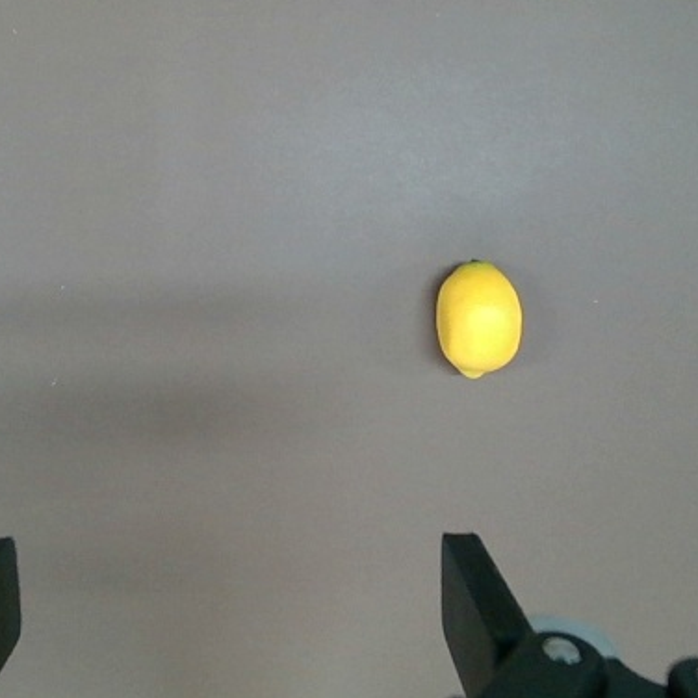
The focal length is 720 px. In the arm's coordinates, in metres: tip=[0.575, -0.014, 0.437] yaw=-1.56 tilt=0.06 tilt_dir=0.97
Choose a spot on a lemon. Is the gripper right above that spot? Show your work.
Lemon: pixel (478, 297)
Going straight down, the gripper lands at: (285, 315)
Gap right in the image ≈ 0.148 m
Gap up in the image ≈ 0.018 m
Image right, in the arm's axes = (cos(yaw), sin(yaw)) = (cos(-1.56), sin(-1.56)) = (0.011, -1.000)
Image up, in the arm's axes = (-sin(yaw), cos(yaw)) = (1.000, 0.011)
Move = gap right × image right + gap up × image up = 0.148 × (0.011, -1.000) + 0.018 × (1.000, 0.011) = (0.020, -0.148) m
New position = tip + move = (0.575, -0.014) + (0.020, -0.148) = (0.595, -0.162) m
Distance to move = √(0.020² + (-0.148)²) = 0.149 m
Lined up (within 0.02 m)? 0.149 ≥ 0.02, so no
